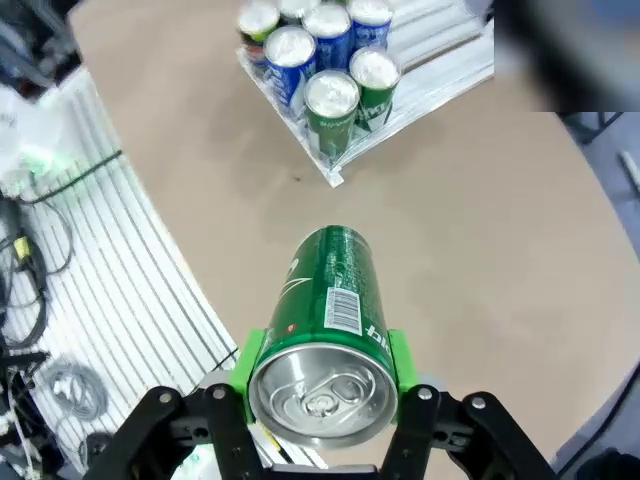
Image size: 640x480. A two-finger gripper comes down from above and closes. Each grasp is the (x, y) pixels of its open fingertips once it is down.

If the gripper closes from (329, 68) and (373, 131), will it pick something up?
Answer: Yes

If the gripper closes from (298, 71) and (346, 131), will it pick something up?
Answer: No

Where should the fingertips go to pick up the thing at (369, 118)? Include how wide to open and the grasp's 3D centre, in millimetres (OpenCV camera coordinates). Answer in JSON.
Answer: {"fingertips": [[347, 61], [393, 108]], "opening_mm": 75, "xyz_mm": [55, -176, 355]}

